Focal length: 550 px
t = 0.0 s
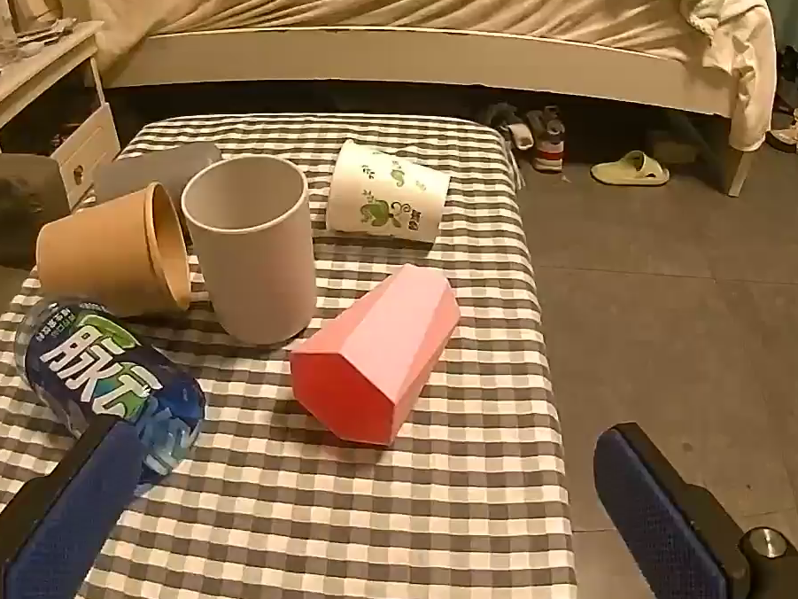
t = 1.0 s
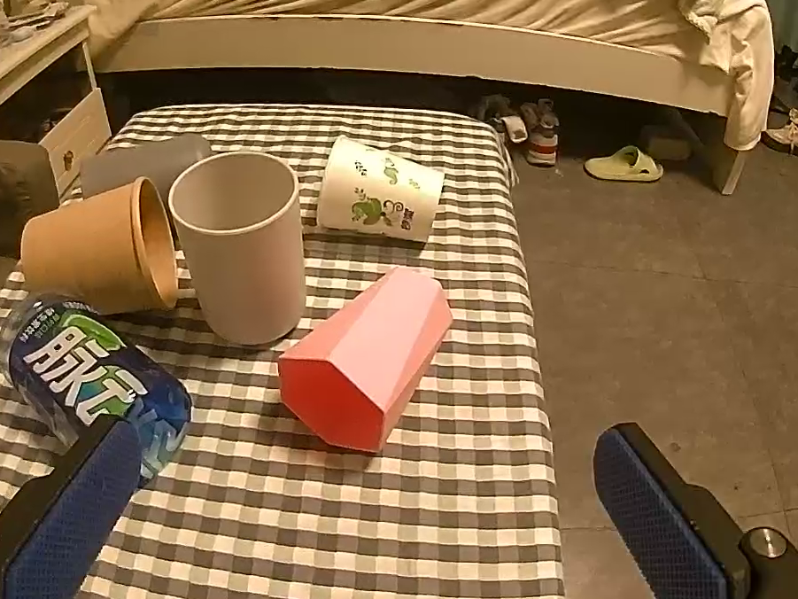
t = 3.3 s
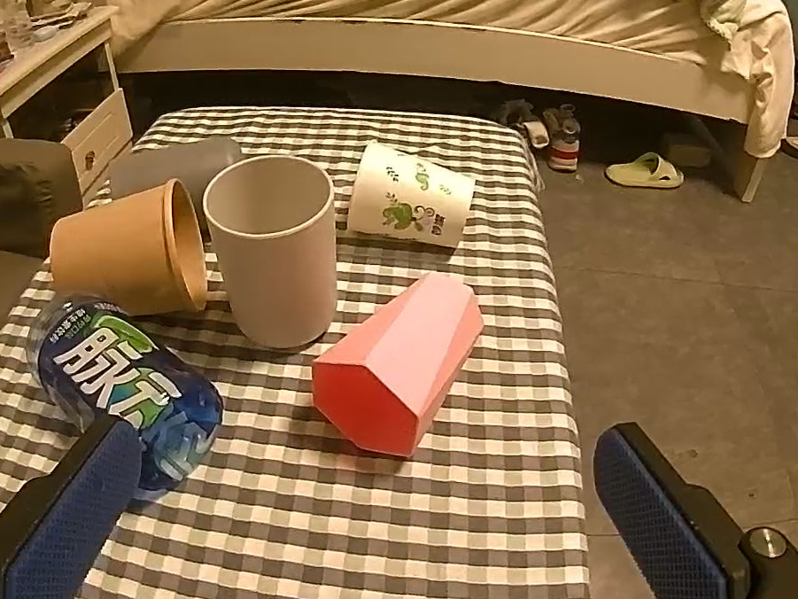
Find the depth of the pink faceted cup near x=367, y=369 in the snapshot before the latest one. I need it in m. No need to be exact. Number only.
0.25

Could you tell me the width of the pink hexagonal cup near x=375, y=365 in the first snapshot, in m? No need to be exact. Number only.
0.06

